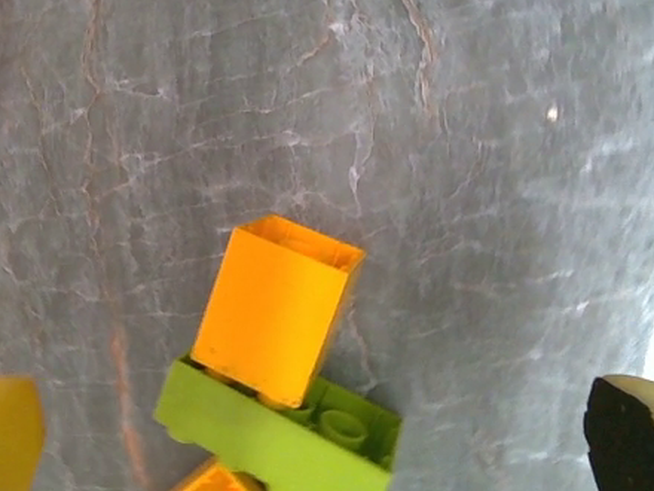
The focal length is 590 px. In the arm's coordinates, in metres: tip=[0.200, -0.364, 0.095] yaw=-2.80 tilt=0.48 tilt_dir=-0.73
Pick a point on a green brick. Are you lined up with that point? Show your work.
Green brick: at (338, 476)
Spot straight below the gripper: (374, 299)
Offset right in the picture ≈ -0.006 m
Offset up in the picture ≈ -0.039 m
Picture right, in the arm's axes = (cos(yaw), sin(yaw)) = (cos(-2.80), sin(-2.80)) = (-0.942, -0.335)
Picture up, in the arm's axes = (-sin(yaw), cos(yaw)) = (0.335, -0.942)
Move = offset right × picture right + offset up × picture up = -0.006 × (-0.942, -0.335) + (-0.039) × (0.335, -0.942) = (-0.007, 0.039) m
Target = tip + move = (0.200, -0.364) + (-0.007, 0.039) = (0.193, -0.325) m
Length of the move = √((-0.007)² + 0.039²) = 0.040 m
Lined up (within 0.02 m)? 0.040 ≥ 0.02, so no
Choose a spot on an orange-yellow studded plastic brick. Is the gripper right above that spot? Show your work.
Orange-yellow studded plastic brick: at (284, 278)
Spot straight below the gripper: (374, 299)
Offset right in the picture ≈ -0.018 m
Offset up in the picture ≈ 0.011 m
Picture right, in the arm's axes = (cos(yaw), sin(yaw)) = (cos(-2.80), sin(-2.80)) = (-0.942, -0.335)
Picture up, in the arm's axes = (-sin(yaw), cos(yaw)) = (0.335, -0.942)
Move = offset right × picture right + offset up × picture up = -0.018 × (-0.942, -0.335) + 0.011 × (0.335, -0.942) = (0.021, -0.004) m
Target = tip + move = (0.200, -0.364) + (0.021, -0.004) = (0.221, -0.368) m
Length of the move = √(0.021² + (-0.004)²) = 0.021 m
Lined up (within 0.02 m)? 0.021 ≥ 0.02, so no
